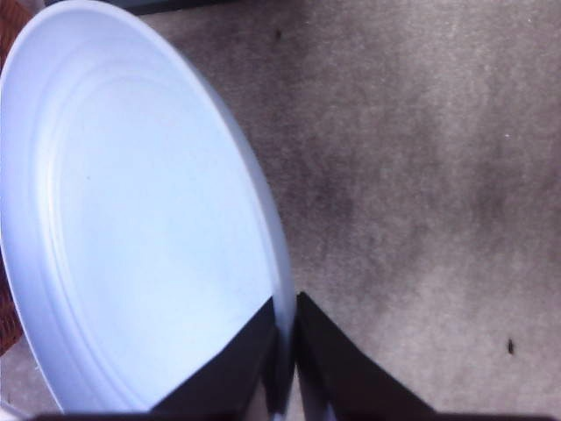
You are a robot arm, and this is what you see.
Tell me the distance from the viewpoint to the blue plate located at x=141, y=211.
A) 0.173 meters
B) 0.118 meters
A

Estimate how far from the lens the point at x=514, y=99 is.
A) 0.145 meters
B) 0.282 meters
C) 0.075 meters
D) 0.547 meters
A

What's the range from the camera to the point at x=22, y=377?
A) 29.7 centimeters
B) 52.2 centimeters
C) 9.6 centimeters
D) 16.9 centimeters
A

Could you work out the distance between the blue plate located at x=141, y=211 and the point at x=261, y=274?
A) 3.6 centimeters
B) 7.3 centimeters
B

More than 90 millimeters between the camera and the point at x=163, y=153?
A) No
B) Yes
B

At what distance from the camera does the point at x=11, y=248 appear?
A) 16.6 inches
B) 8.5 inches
B

